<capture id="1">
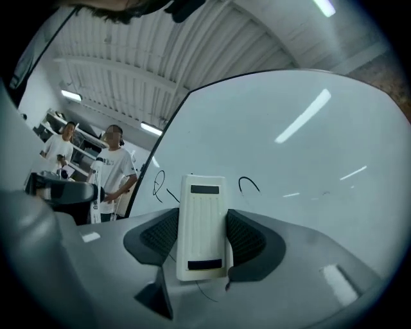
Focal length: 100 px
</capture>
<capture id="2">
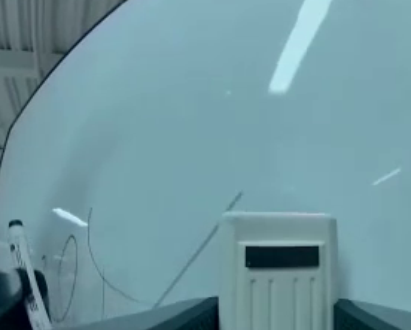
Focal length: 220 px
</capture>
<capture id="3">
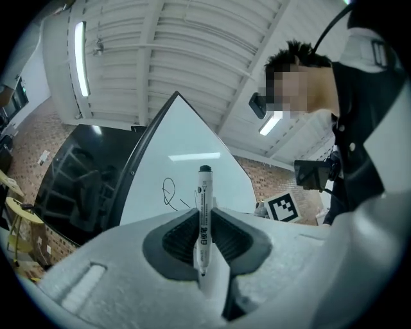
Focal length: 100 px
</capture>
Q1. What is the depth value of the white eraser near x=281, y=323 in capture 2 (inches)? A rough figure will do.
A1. 3 inches from the camera.

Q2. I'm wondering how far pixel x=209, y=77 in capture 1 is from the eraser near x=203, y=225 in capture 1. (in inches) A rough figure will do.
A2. About 69 inches.

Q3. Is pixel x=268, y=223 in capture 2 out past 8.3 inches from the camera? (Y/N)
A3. N

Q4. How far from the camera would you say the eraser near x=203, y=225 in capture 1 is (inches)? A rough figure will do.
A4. Around 3 inches.

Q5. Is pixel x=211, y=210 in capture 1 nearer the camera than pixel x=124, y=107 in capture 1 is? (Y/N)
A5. Y

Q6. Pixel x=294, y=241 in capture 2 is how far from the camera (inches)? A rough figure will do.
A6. Pixel x=294, y=241 in capture 2 sits about 3 inches away.

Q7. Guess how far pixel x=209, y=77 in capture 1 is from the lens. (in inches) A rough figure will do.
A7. Roughly 47 inches.

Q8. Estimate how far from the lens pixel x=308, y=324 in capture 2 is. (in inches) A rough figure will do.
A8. About 3 inches.

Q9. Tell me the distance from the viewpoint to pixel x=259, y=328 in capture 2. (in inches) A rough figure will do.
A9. Around 3 inches.

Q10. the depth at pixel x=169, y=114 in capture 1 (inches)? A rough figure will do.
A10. About 81 inches from the camera.

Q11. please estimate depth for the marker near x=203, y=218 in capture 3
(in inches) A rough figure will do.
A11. It's 4 inches away.

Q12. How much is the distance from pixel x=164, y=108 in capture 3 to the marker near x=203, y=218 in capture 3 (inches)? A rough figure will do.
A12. They're about 12 inches apart.

